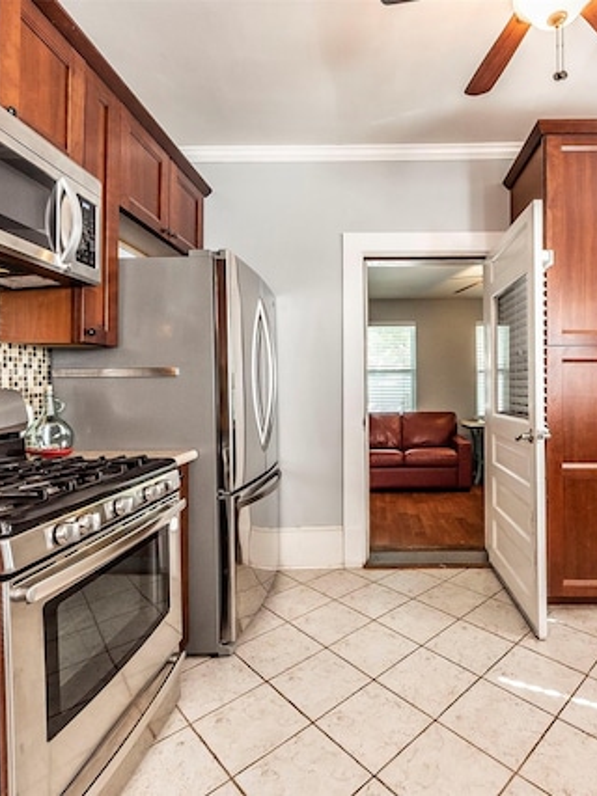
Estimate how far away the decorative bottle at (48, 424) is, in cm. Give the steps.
Endpoints: (49, 390), (49, 457)
Physical size ~ 24.6 cm
Apparent size = 457 - 390 = 67 px
Focal length ~ 470 px
Distance = focal length * physical size / apparent size = 470 * 24.6 / 67 = 172.6 cm
